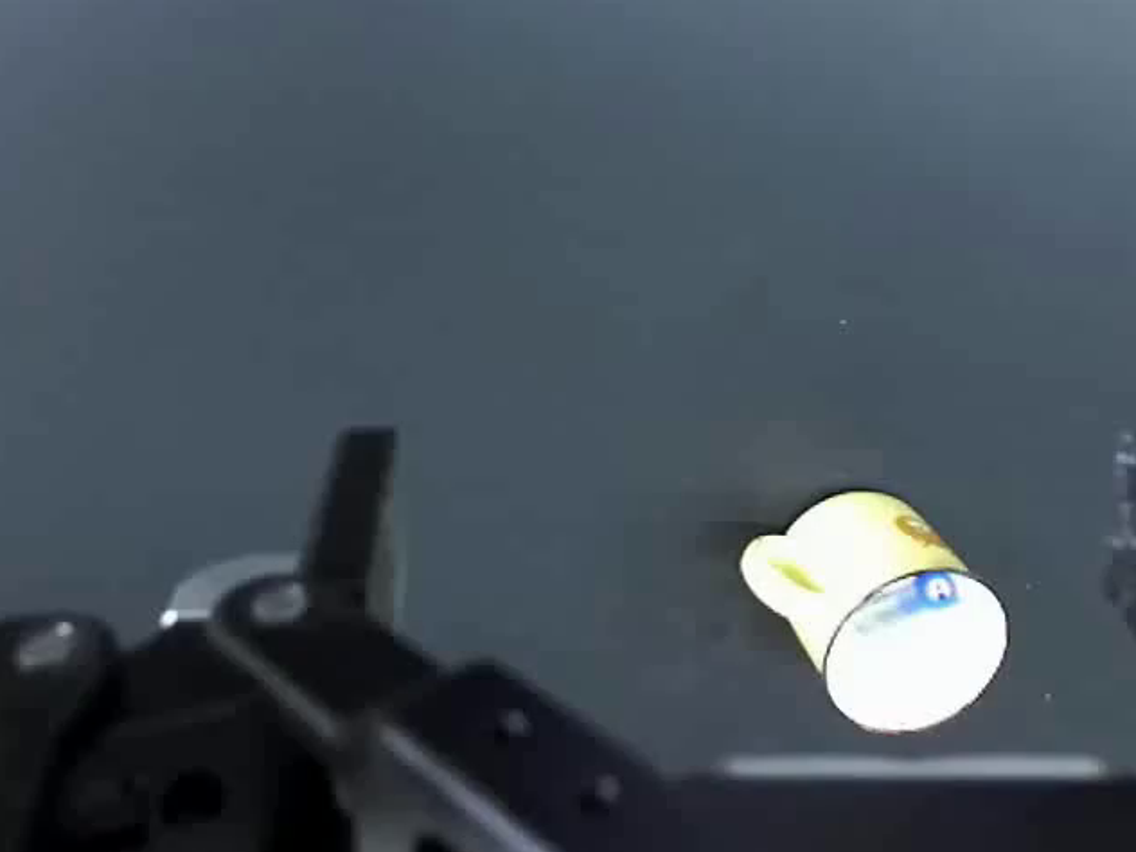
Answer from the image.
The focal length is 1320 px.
**The yellow mug at [896, 619] width, in centimetres? Round it. Answer in a sentence.**
I'd say 12 cm.

**What depth would a depth sensor at the camera report for the yellow mug at [896, 619], in centimetres? Round it. Tell me briefly.**
About 64 cm.

